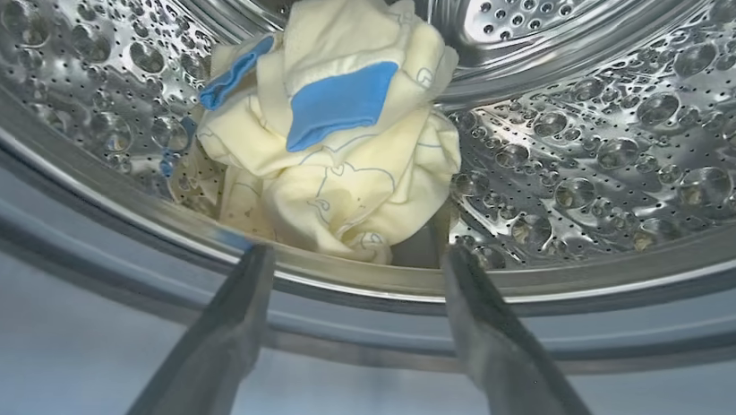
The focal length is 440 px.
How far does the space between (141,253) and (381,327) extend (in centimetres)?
11.5

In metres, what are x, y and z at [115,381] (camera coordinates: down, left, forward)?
(0.064, 0.093, 0.159)

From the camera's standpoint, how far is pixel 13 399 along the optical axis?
132 millimetres

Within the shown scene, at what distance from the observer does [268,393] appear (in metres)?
0.175

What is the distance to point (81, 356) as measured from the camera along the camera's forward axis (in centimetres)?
15.5

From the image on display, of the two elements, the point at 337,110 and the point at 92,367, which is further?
the point at 337,110

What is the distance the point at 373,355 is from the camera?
191mm

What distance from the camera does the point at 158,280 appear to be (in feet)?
0.634

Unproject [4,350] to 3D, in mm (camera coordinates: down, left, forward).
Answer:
(47, 119, 137)

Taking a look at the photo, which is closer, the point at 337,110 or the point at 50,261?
the point at 50,261

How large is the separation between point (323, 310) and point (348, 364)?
26 millimetres

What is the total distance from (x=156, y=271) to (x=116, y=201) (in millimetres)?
46

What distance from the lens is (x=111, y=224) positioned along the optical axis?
0.198 metres

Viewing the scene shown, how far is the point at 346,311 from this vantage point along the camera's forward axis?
0.200 metres

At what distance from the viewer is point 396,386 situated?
0.599 ft

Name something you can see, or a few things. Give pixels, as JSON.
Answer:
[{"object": "drum", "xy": [637, 150]}]

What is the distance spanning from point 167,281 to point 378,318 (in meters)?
0.097
